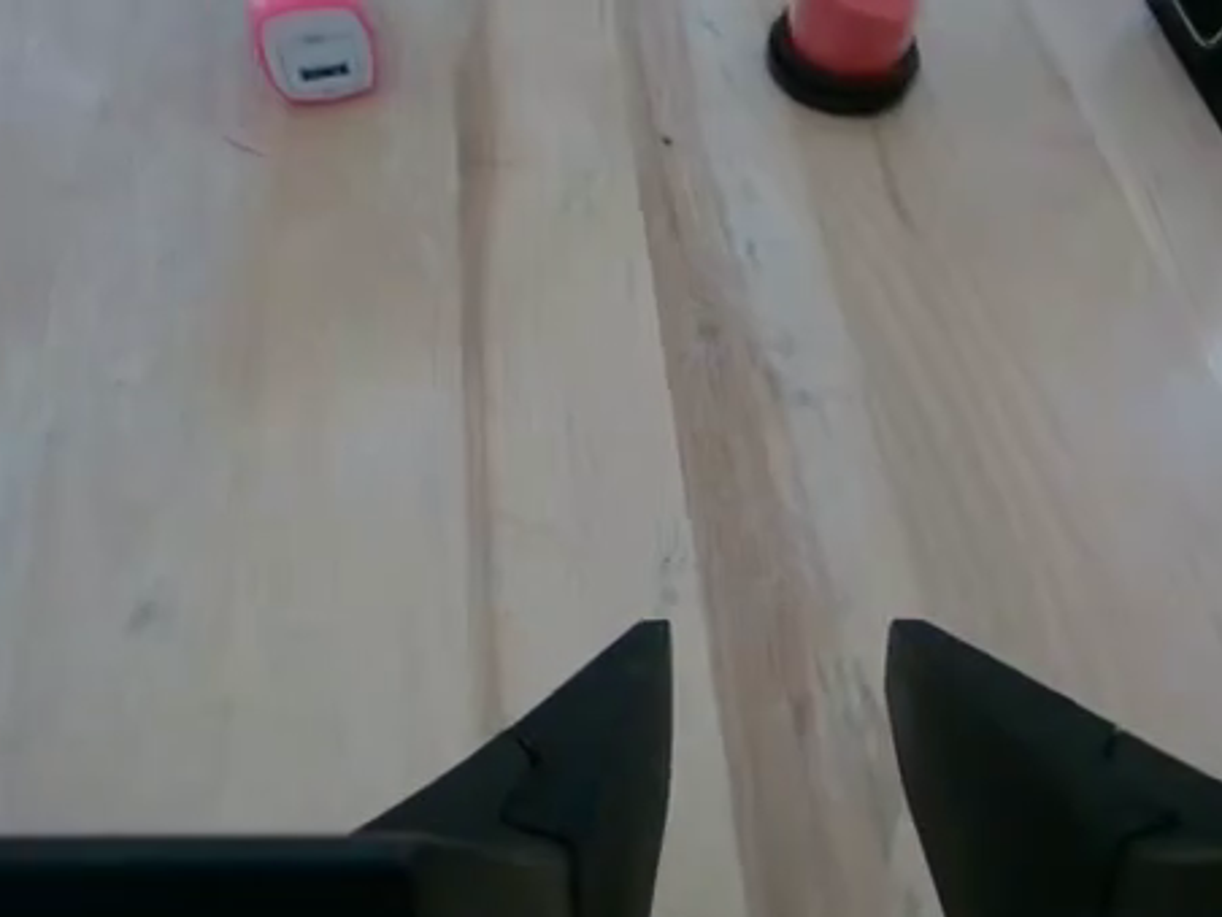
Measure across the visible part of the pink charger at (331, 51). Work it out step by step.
Physical span: about 2.9 cm
Edges: (255, 51), (374, 51)
Span in pixels = 374 - 255 = 119 px
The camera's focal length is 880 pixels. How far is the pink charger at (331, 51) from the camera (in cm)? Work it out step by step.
Depth = focal length * physical span / span in pixels = 880 * 2.9 / 119 = 21.4 cm
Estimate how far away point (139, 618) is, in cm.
16.9
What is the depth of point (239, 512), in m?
0.180
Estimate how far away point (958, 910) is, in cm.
8.5
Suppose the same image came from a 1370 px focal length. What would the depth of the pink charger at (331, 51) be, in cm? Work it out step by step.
Depth = focal length * physical span / span in pixels = 1370 * 2.9 / 119 = 33.4 cm
